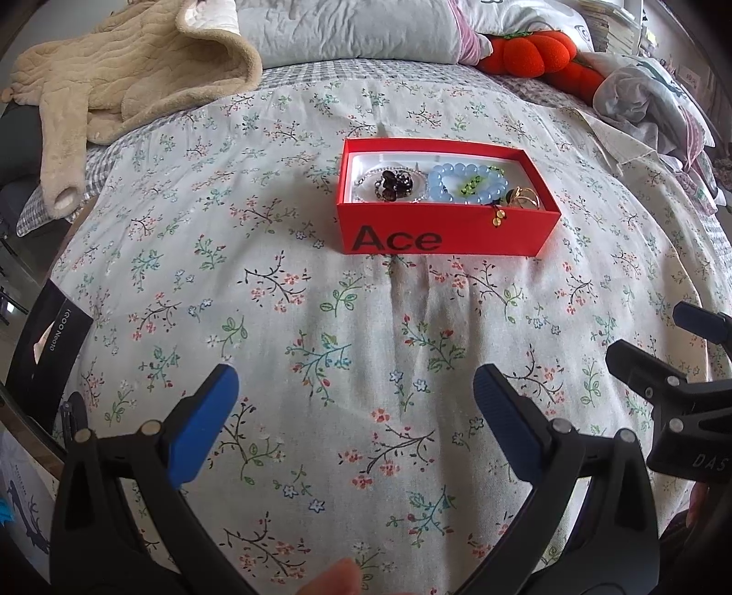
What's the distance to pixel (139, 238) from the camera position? roughly 25.9 cm
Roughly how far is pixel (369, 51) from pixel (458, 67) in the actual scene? roughly 23.9 cm
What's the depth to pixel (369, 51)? roughly 51.9 cm
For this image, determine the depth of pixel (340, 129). roughly 36.7 cm
